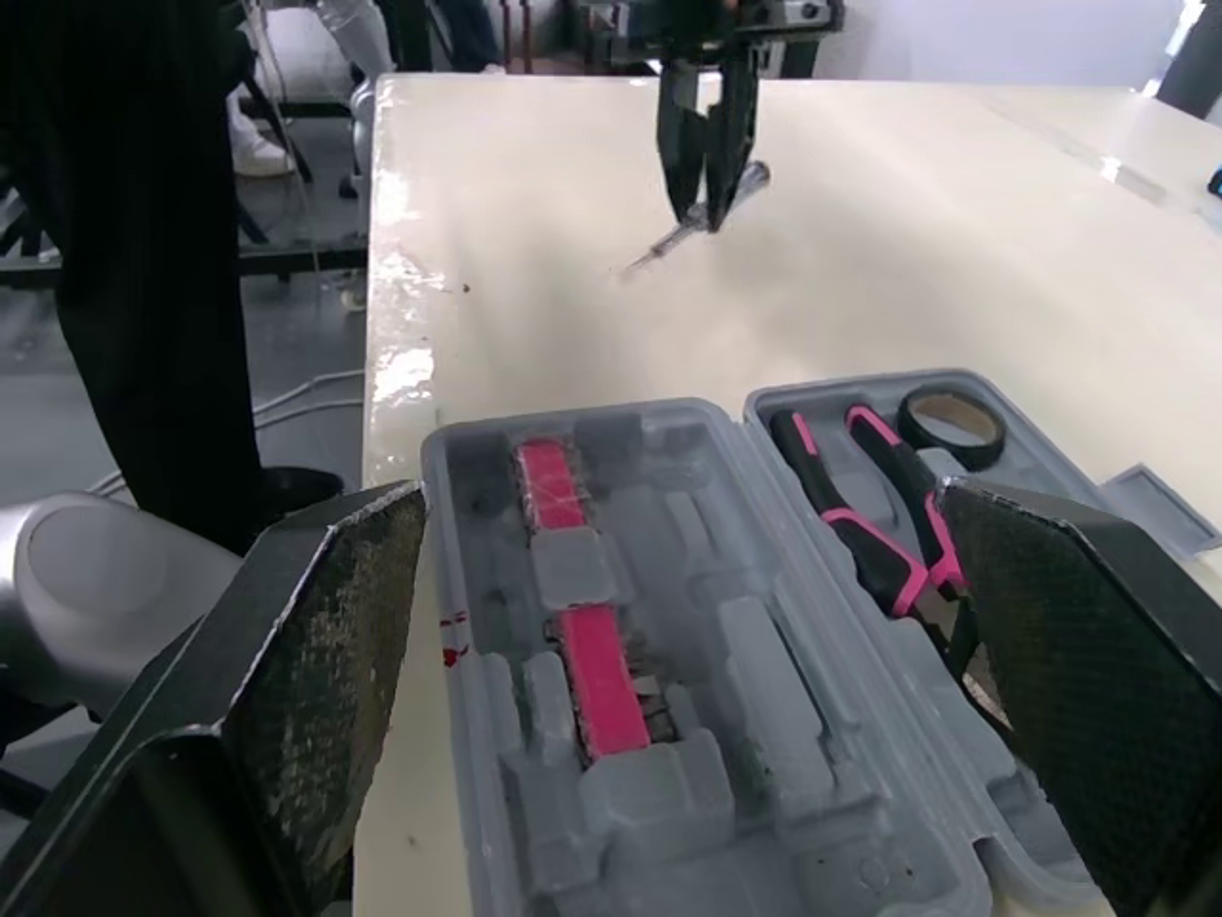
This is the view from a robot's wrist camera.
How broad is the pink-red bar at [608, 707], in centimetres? Approximately 1.6 cm
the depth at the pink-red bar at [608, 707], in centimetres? Approximately 20.5 cm
